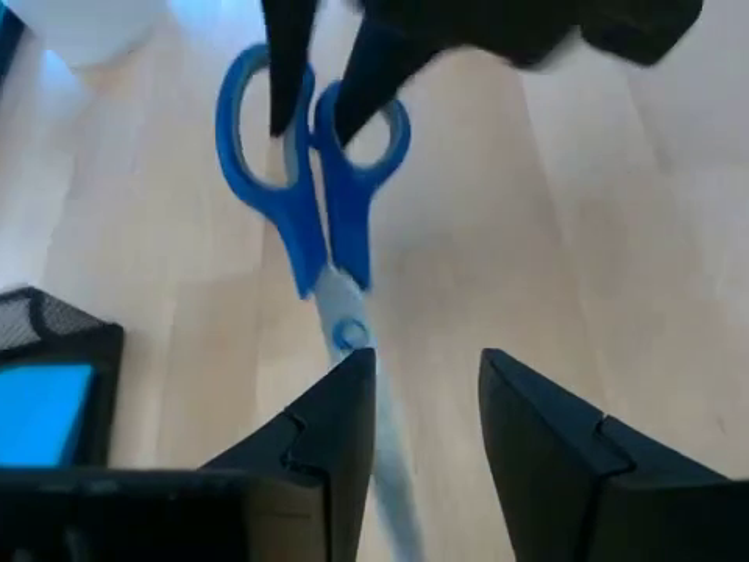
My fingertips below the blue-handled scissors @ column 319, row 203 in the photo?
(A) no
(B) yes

B

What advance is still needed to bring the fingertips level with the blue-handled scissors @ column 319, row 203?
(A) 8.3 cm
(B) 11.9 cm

A

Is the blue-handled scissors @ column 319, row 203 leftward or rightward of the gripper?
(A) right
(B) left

B

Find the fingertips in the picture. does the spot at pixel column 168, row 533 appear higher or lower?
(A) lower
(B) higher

A

